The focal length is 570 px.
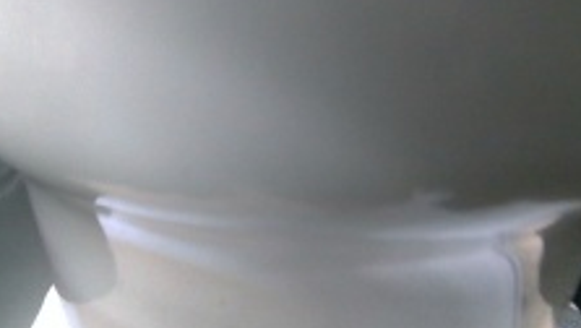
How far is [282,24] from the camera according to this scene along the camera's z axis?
0.045 meters

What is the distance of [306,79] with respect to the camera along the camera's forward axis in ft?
0.155

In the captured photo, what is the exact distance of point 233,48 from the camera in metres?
0.046

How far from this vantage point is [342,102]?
48 millimetres

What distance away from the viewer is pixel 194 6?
0.146 ft

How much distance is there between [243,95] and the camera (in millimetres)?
48

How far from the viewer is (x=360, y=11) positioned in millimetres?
44
